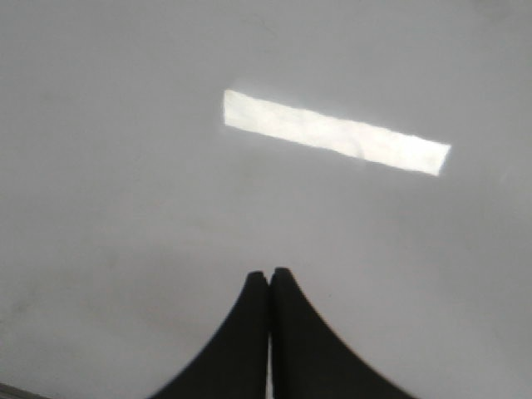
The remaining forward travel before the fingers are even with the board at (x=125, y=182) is 0.097 metres.
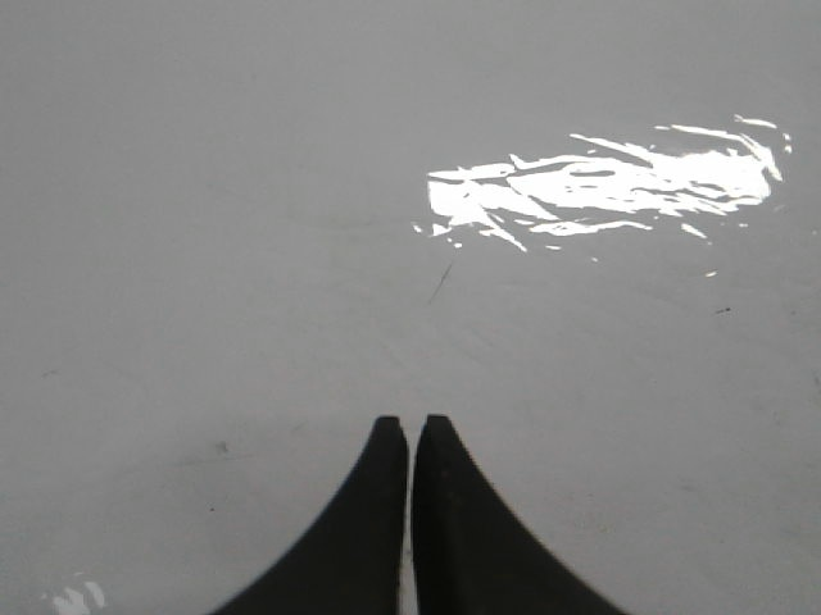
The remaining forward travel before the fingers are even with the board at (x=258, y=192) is 0.123 metres.
